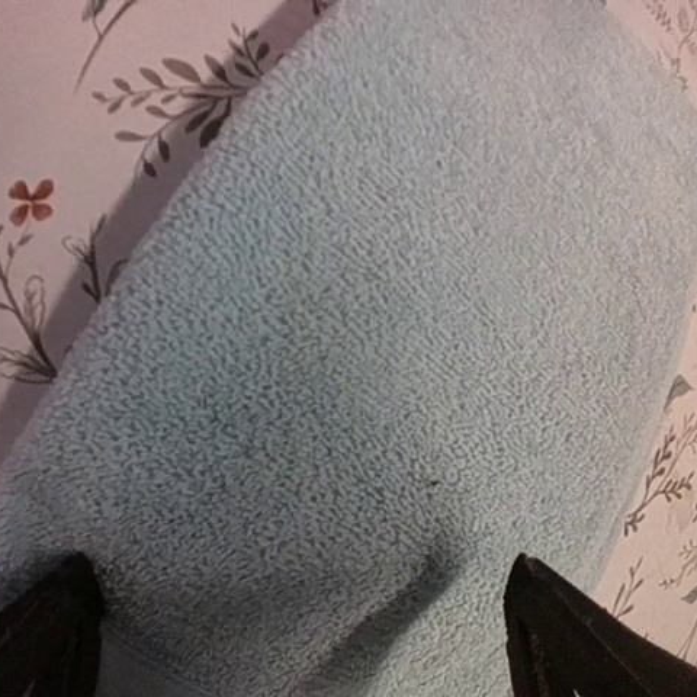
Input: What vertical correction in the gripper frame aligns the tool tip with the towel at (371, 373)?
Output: 0.033 meters up
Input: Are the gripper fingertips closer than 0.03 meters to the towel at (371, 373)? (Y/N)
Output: N
